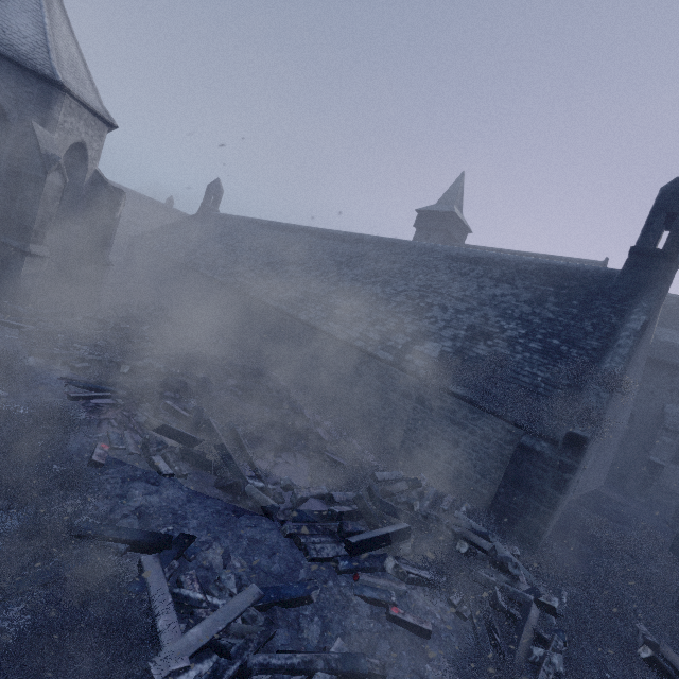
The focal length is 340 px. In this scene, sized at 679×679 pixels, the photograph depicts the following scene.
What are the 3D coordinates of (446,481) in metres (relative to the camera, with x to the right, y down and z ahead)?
(3.12, 4.14, 9.92)

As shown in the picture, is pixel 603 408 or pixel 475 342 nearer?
pixel 603 408

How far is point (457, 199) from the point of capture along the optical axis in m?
32.8

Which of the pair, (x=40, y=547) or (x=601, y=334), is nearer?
(x=40, y=547)

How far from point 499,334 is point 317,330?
711 centimetres

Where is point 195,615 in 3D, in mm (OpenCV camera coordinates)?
(-1697, 3263, 4008)

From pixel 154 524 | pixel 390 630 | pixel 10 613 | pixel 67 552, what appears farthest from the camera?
pixel 154 524

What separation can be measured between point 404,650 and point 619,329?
10929 mm

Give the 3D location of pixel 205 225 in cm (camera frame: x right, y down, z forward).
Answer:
(-1402, -1192, 3547)

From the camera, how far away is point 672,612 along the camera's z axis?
7.68 meters

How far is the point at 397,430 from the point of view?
11438 millimetres

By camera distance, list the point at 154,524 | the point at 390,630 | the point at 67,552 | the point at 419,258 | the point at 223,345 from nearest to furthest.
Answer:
the point at 67,552
the point at 390,630
the point at 154,524
the point at 223,345
the point at 419,258

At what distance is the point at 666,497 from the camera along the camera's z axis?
18.4 metres

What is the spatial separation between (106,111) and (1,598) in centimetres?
1616

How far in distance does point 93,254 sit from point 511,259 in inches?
724

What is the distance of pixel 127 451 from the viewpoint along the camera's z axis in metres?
6.55

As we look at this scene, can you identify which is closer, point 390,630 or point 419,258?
point 390,630

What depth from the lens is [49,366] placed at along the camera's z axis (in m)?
8.79

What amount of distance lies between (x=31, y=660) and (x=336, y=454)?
6569mm

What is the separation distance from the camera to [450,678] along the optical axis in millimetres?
4340

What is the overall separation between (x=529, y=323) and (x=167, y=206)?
55.4 m

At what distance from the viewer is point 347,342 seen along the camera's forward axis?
527 inches

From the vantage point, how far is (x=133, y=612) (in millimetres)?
3652
